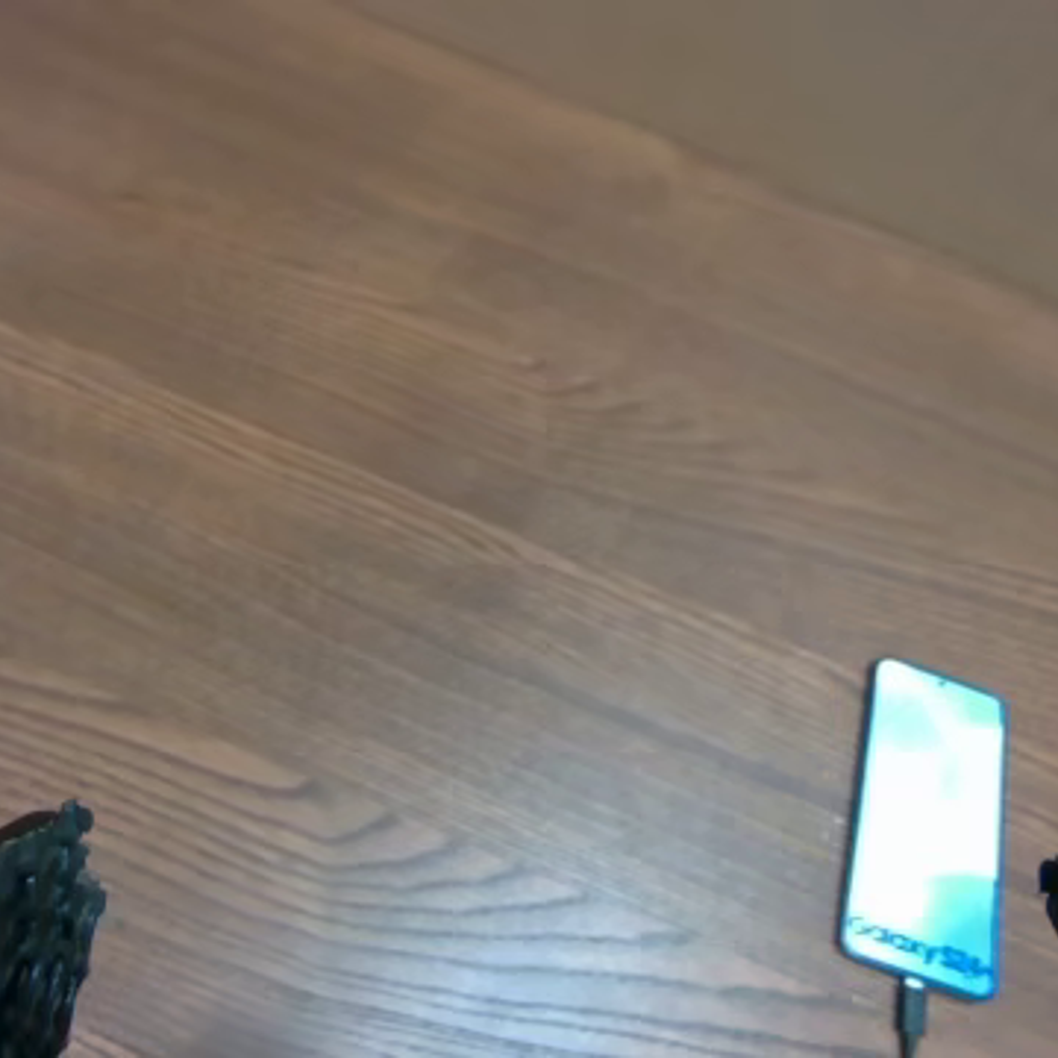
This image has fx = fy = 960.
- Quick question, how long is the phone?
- The true length of the phone, not its pixel size, is 156 mm.
